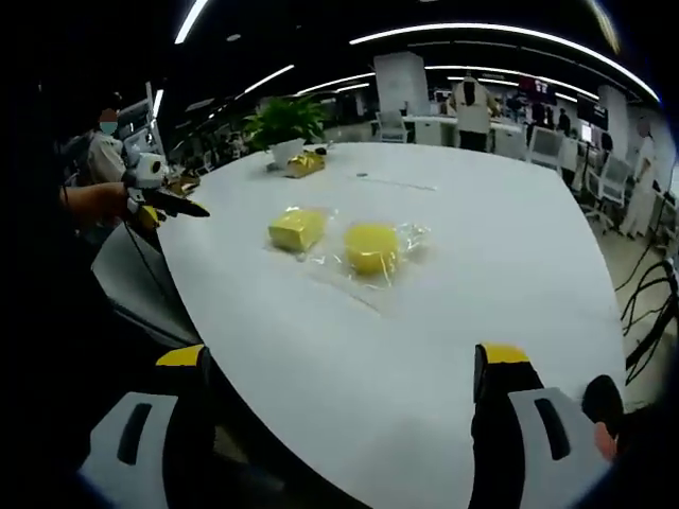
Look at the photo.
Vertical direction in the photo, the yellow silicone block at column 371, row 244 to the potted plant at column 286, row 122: up.
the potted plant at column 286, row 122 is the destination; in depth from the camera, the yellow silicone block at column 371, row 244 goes farther
